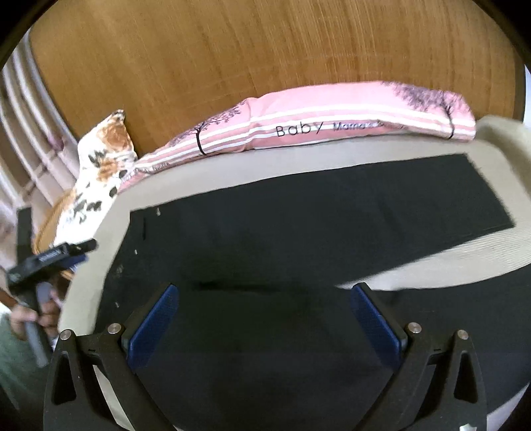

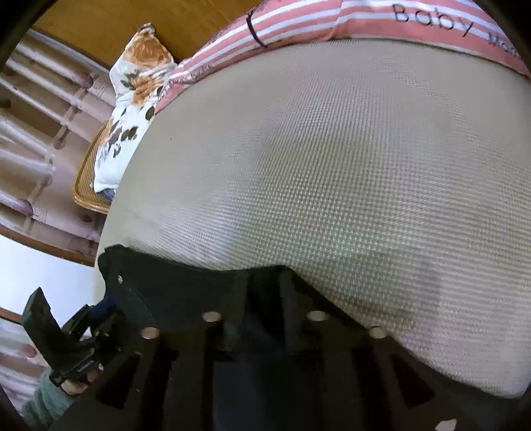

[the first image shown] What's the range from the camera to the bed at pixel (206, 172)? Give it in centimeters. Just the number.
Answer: 44
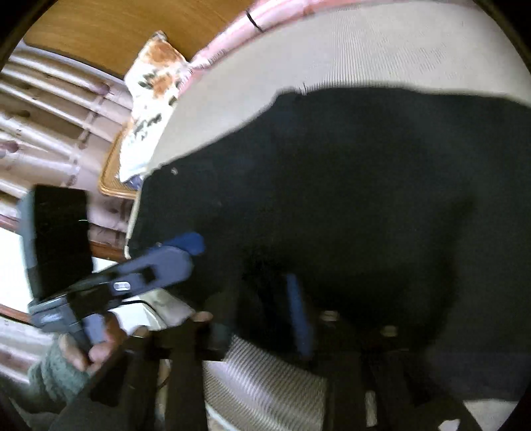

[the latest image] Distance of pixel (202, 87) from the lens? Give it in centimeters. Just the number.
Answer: 43
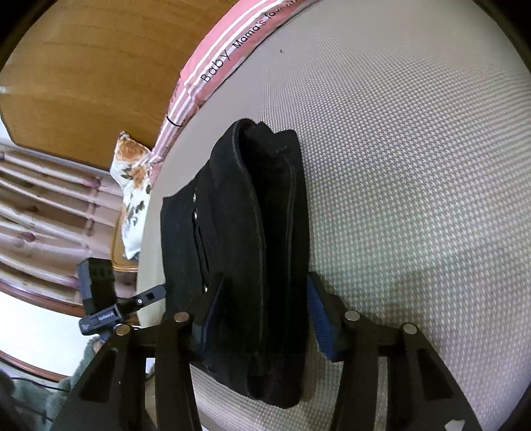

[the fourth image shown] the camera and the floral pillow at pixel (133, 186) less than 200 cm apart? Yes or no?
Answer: Yes
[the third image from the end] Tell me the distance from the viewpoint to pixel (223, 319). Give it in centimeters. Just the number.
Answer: 8
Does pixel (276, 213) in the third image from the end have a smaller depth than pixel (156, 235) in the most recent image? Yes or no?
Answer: Yes
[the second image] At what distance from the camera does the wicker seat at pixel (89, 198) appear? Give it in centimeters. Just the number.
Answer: 64
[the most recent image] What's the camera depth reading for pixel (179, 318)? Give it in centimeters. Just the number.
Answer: 7
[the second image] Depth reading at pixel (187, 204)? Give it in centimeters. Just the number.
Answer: 20
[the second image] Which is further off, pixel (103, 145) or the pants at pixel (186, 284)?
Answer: pixel (103, 145)
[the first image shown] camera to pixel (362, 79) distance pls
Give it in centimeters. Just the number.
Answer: 39
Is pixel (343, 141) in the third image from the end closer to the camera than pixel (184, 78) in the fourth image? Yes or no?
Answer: Yes
